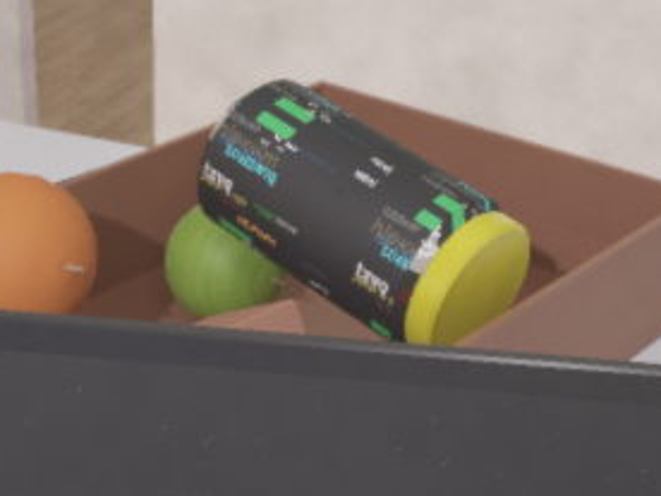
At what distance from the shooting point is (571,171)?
91.8cm

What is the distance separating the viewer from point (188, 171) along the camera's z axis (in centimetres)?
93.1

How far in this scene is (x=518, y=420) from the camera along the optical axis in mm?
427

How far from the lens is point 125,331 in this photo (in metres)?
0.432

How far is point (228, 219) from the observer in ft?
2.598

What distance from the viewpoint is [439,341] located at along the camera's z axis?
74.2 cm
